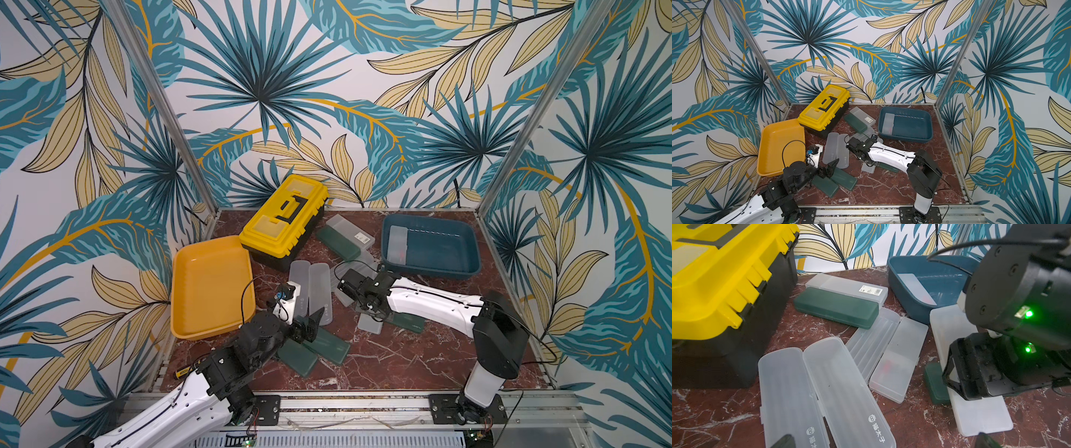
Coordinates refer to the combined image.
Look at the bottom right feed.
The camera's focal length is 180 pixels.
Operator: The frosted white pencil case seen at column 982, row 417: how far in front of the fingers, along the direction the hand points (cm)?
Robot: 9.4
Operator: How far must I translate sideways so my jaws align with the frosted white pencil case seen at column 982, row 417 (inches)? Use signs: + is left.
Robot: -4.7
